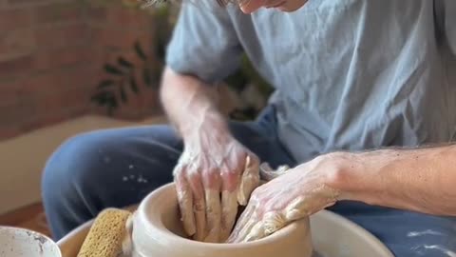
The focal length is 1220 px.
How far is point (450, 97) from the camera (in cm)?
192.9
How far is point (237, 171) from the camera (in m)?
1.967
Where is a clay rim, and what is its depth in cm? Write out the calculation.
Location: (196, 244)
Endpoints: (137, 213), (308, 234)
Apparent span = sqrt((308 - 137)**2 + (234 - 213)**2) = 172 px
Actual span ~ 25.0 cm
Depth = focal length * actual span / apparent span = 1220 * 25.0 / 172 = 177.3 cm
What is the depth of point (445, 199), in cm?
178.2
